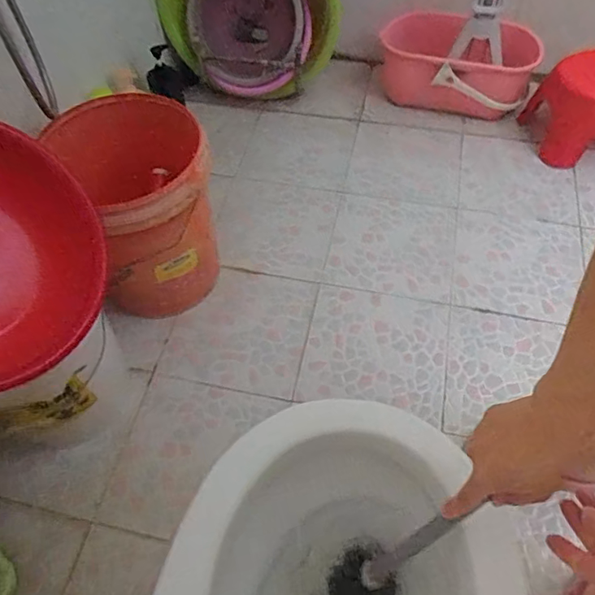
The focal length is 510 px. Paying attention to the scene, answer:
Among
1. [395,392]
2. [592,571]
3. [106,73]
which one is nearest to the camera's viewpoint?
[592,571]

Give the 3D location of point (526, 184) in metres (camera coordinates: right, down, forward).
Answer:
(0.598, -0.296, 1.332)

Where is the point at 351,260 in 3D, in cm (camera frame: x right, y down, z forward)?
(12.9, -8.8, 121.4)

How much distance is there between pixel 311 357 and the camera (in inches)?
41.97

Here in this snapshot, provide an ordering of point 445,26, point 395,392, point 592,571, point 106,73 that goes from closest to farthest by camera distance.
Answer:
point 592,571 < point 395,392 < point 106,73 < point 445,26

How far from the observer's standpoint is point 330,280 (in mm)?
1181

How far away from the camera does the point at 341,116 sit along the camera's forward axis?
1545 millimetres

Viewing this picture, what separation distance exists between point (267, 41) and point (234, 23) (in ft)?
0.478

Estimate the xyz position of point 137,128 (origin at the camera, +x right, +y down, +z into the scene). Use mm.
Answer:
(-304, -322, 969)

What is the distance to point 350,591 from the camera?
59.2 centimetres

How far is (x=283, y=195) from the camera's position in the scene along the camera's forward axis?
1.326m

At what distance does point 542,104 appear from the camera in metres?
1.441

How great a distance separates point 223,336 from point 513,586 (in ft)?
2.276

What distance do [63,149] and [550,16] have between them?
133.4 cm

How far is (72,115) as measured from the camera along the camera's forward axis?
0.895 metres

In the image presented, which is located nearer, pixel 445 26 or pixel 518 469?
pixel 518 469

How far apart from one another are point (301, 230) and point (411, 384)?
463 mm

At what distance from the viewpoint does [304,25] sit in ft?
4.628

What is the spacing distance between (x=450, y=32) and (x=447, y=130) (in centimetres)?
25.2

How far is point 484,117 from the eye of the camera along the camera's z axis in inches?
59.08

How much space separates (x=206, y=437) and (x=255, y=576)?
40.4 cm

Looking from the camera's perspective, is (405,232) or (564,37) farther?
(564,37)
